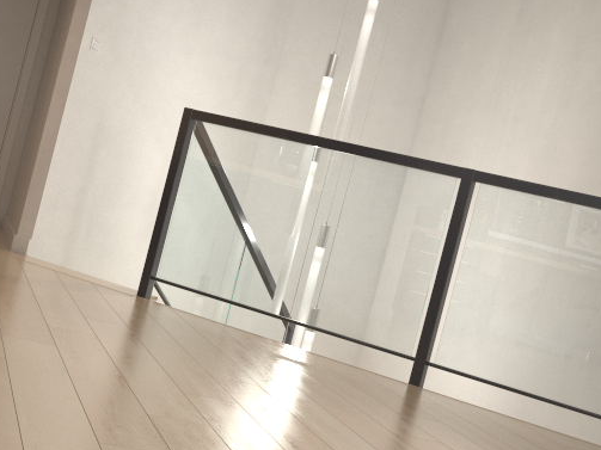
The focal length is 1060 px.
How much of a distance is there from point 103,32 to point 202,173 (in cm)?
134

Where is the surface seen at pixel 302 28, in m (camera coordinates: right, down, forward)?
(0.02, -1.50, 8.06)

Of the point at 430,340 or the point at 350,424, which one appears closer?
the point at 350,424

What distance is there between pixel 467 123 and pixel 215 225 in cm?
289

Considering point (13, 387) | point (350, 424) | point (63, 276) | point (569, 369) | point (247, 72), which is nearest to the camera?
point (13, 387)

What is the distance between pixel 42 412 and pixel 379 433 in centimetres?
123

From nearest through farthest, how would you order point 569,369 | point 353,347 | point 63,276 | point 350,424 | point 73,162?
point 350,424
point 569,369
point 63,276
point 73,162
point 353,347

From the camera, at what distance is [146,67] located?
660 cm

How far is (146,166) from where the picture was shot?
684 cm

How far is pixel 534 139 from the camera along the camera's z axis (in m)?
6.67

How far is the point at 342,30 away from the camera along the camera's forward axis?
8.16 meters

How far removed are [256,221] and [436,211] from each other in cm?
93

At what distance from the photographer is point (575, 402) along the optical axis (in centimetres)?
446

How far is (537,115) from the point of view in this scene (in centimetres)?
671

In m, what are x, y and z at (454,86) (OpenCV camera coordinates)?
(1.15, -1.04, 7.94)

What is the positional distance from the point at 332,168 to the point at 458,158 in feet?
8.98

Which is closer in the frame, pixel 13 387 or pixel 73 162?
pixel 13 387

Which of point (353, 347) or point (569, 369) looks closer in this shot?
point (569, 369)

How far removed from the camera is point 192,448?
8.48 feet

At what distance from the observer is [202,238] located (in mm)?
5332

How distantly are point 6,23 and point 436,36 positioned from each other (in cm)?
330

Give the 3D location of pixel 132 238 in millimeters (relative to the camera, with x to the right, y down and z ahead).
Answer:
(-1096, 85, 6882)

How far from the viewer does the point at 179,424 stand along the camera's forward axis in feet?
9.21
